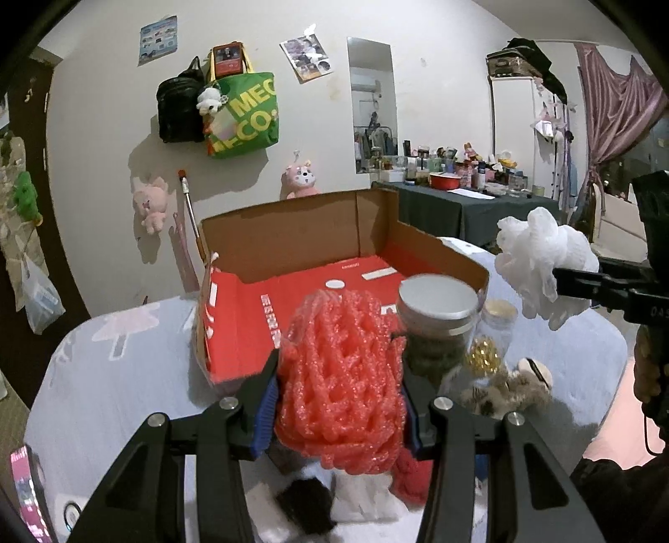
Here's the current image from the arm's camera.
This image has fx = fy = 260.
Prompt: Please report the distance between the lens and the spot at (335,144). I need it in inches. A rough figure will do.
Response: Approximately 47in.

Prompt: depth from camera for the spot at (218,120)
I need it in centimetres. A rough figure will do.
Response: Approximately 79cm.

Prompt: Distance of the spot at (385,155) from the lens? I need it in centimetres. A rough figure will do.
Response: Approximately 133cm.

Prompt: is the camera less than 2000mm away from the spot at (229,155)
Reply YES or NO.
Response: YES.

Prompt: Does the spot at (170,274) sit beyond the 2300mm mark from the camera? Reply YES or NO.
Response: NO.

